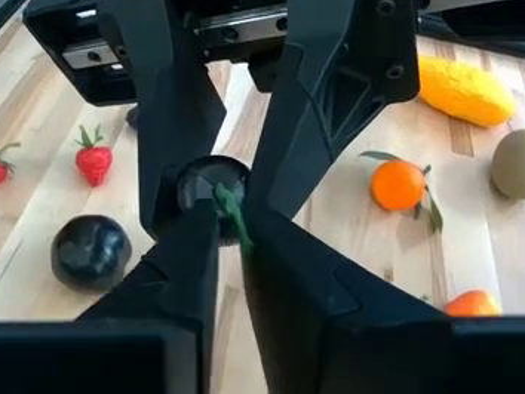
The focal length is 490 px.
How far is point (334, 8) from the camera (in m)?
0.127
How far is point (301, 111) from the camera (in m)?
0.120
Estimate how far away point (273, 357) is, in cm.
8.4
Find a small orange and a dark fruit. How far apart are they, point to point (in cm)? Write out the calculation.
Small orange: at (479, 299), depth ≈ 35.8 cm
Dark fruit: at (91, 242), depth ≈ 34.1 cm
Offset in the image plane ≈ 29.0 cm
Depth offset = 35.8 - 34.1 = 1.7 cm
Total distance = √(offset in the image plane² + depth offset²) = √(29.0² + 1.7²) = 29.0 cm
